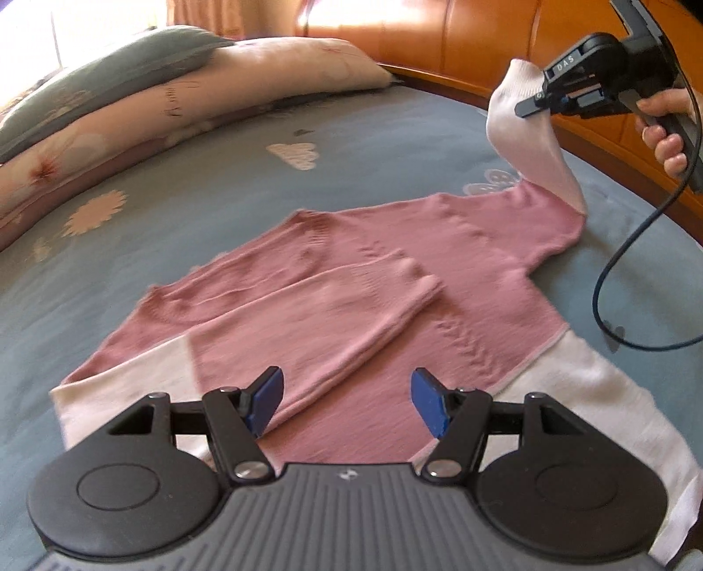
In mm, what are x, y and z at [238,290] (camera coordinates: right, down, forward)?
(-105, -5, 304)

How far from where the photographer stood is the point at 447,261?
0.313m

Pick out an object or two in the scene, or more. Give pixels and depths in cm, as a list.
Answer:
- bed (219, 184): 46.1 cm
- sweater (351, 280): 29.8 cm
- headboard (483, 36): 56.6 cm

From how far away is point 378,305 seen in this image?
278mm

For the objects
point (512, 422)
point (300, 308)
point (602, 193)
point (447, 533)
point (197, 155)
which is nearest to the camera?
point (447, 533)

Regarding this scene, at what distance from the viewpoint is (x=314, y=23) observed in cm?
104.3

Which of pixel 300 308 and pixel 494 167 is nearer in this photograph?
pixel 300 308

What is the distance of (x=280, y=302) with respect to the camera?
11.19 inches

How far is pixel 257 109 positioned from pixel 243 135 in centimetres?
14.4

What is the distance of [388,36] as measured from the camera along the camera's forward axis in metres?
0.803

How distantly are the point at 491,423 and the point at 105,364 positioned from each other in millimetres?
321

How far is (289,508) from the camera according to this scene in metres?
0.050

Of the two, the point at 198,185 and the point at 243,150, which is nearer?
the point at 198,185

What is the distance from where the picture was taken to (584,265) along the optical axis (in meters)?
0.313

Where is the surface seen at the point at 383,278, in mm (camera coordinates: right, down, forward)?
(33, -15, 297)

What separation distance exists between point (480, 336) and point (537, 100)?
0.224m

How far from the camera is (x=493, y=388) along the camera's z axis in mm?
224

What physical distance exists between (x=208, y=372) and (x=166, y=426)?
0.182 m
